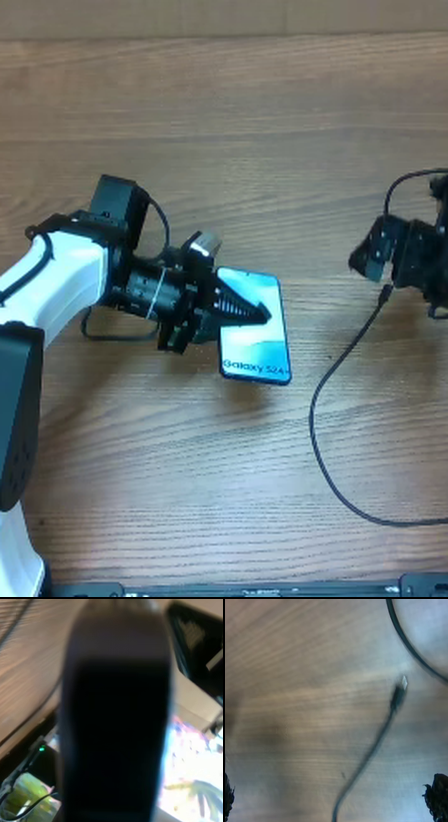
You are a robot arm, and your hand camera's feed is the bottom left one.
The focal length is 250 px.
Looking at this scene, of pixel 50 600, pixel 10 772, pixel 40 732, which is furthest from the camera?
pixel 40 732

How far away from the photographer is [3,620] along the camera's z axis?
0.592 ft

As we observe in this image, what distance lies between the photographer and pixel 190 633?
0.239 m

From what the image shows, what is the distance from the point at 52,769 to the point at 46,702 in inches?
4.59

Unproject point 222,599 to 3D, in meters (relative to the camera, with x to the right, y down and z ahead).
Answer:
(0.318, -0.321, 0.740)

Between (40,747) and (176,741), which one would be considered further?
(176,741)

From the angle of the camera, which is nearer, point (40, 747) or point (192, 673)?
point (192, 673)

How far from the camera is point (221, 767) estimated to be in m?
1.002

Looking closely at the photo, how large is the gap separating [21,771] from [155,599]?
0.652 meters

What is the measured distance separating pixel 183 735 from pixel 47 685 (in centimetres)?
74.1

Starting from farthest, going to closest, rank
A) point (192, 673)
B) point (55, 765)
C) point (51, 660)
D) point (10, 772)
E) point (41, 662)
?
point (55, 765), point (10, 772), point (51, 660), point (41, 662), point (192, 673)

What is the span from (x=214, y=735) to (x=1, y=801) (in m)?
0.788

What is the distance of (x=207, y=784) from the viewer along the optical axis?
106.5cm

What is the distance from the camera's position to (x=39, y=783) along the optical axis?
1.339ft

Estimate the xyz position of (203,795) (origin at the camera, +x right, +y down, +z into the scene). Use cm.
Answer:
(39.5, 36.6, 109.5)

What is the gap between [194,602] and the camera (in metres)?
0.758

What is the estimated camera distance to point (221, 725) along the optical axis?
3.029ft

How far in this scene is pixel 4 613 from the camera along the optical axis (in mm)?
177

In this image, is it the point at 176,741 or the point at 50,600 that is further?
the point at 176,741

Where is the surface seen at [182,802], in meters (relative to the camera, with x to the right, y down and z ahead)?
(0.322, 0.423, 1.155)

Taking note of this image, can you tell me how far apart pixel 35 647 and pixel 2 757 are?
202mm

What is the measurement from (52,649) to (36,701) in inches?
3.73
